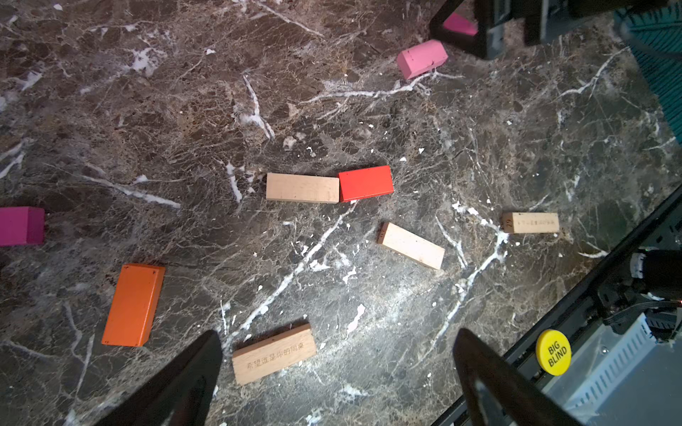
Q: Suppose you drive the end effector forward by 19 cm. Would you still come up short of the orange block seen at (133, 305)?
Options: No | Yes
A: No
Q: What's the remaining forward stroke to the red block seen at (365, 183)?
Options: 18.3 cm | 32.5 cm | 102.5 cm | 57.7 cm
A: 18.3 cm
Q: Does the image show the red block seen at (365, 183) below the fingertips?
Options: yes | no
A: no
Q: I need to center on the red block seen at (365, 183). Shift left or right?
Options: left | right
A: right
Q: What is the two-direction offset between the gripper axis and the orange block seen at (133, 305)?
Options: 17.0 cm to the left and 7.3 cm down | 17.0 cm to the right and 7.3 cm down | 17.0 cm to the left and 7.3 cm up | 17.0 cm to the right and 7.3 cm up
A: 17.0 cm to the left and 7.3 cm down
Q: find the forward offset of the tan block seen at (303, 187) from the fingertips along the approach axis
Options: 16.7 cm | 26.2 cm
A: 16.7 cm
